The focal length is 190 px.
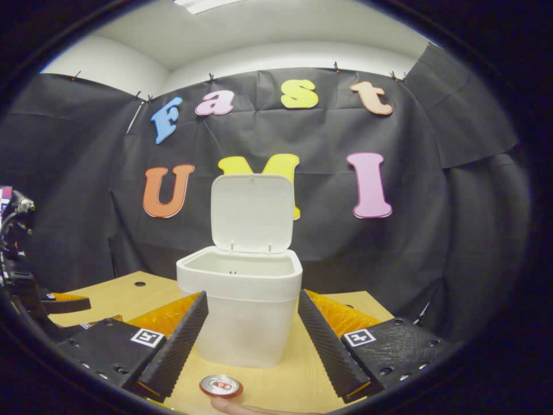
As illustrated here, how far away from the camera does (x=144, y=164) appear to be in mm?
850

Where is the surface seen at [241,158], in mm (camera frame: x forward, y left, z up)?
(787, 154, 249)

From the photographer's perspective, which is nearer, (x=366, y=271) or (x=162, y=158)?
(x=366, y=271)

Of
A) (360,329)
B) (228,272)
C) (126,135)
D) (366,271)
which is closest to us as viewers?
(360,329)

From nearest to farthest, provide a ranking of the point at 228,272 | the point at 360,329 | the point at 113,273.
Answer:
1. the point at 360,329
2. the point at 228,272
3. the point at 113,273

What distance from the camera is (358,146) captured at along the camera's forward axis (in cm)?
70.4

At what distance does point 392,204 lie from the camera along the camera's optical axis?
25.39 inches

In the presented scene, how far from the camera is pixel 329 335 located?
0.246 ft

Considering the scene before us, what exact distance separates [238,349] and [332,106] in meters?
1.056

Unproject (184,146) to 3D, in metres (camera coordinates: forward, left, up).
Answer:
(0.837, 0.476, 0.377)

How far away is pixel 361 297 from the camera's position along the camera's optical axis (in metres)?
0.625

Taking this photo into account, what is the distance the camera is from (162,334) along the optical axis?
6.2 cm

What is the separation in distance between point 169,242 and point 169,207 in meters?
0.193

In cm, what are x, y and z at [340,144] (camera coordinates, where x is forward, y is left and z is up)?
(73.1, -28.4, 31.2)

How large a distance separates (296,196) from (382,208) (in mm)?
363

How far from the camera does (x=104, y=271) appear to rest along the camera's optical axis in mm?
676

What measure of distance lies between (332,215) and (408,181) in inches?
15.43

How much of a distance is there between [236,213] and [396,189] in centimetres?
64.1

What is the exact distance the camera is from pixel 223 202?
41.9 cm

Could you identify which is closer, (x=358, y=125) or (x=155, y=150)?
(x=358, y=125)

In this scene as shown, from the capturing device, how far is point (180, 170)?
32.12 inches

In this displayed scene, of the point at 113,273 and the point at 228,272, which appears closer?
the point at 228,272

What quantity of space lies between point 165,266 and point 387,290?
42.07 inches
